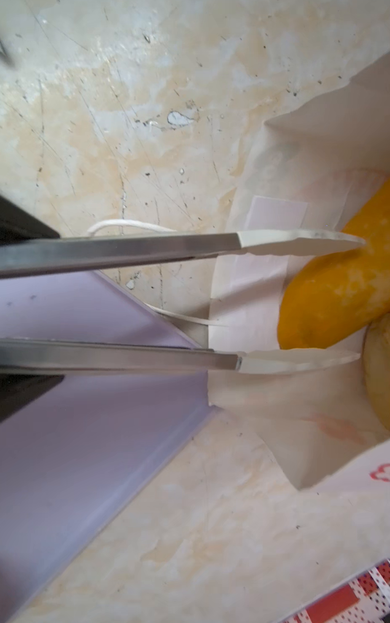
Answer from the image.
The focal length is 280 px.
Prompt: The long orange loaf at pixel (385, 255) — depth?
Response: about 16.5 cm

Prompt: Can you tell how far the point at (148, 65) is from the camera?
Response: about 17.7 cm

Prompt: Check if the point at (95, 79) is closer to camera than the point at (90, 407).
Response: yes

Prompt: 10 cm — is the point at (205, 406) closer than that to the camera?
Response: no

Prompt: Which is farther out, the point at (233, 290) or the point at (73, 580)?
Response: the point at (73, 580)

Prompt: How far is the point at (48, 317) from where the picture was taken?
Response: about 20.7 cm

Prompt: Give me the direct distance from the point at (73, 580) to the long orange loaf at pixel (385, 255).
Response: about 38.2 cm

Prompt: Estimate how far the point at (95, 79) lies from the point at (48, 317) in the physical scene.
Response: about 15.9 cm

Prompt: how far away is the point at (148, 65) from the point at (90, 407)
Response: about 24.7 cm

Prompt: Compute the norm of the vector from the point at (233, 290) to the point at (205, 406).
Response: about 10.5 cm

